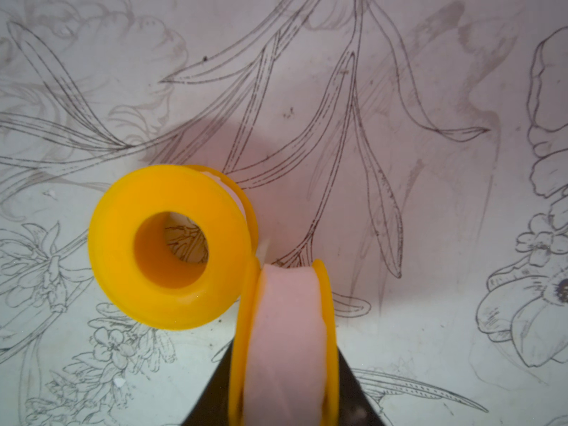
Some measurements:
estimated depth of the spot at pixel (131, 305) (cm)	8.8
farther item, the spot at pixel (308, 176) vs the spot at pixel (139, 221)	spot at pixel (308, 176)
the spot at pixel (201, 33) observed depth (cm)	9.6
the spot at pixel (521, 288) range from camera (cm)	11.7
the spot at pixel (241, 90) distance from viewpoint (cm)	10.0
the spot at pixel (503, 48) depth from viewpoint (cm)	9.9
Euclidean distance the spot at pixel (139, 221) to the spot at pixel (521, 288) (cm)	17.2
